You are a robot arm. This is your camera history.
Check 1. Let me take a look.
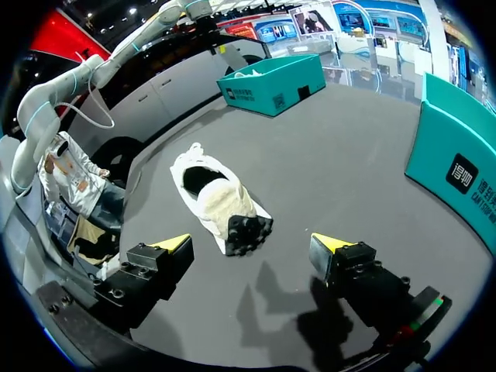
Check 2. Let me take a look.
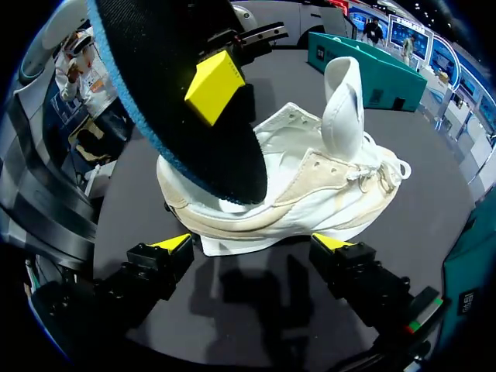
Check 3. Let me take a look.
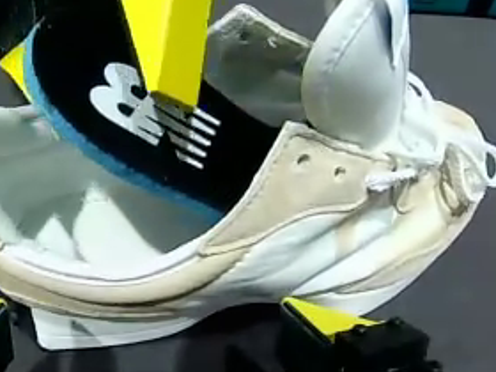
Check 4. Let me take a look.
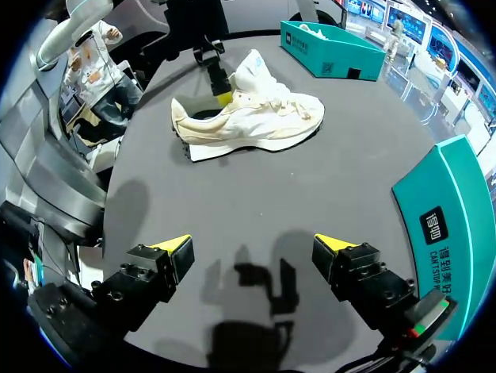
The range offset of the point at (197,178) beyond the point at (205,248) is 5.6 centimetres.
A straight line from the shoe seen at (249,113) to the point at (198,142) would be 10.2 centimetres long.
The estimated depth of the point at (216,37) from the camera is 14.4 centimetres.
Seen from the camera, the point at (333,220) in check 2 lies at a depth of 13.5 centimetres.
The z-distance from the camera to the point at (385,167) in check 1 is 22.4 centimetres.
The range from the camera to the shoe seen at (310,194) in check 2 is 10.5 centimetres.
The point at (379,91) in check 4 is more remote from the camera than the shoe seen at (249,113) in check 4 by 14.3 centimetres.
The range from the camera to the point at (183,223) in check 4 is 26.1 centimetres.
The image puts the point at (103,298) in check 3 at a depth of 10.9 centimetres.
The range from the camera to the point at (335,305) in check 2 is 12.5 centimetres.
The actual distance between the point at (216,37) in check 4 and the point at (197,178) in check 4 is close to 23.2 centimetres.
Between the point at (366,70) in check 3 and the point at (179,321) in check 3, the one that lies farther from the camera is the point at (179,321) in check 3.
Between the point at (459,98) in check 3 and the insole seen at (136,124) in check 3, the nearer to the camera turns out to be the insole seen at (136,124) in check 3.
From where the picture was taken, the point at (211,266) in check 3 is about 11.3 centimetres away.
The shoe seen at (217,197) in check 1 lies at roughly 17.1 centimetres from the camera.
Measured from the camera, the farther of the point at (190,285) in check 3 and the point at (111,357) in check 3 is the point at (111,357) in check 3.
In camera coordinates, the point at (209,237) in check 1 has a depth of 27.2 centimetres.
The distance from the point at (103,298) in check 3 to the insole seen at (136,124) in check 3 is 5.6 centimetres.
